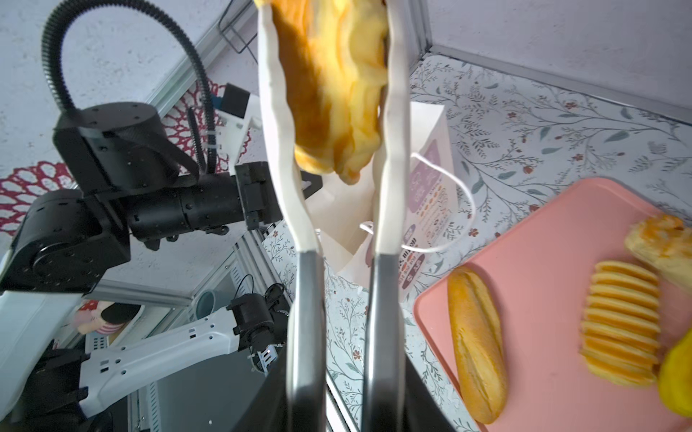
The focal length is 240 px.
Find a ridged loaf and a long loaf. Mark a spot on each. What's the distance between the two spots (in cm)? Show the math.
Ridged loaf: at (622, 321), depth ≈ 30.1 cm
Long loaf: at (476, 344), depth ≈ 34.9 cm
Gap across the image ≈ 16.4 cm
Depth gap = 34.9 - 30.1 = 4.8 cm
Total distance = √(gap across the image² + depth gap²) = √(16.4² + 4.8²) = 17.1 cm
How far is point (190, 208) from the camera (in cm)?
24.9
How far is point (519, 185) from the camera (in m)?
0.453
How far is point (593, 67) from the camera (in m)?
0.460
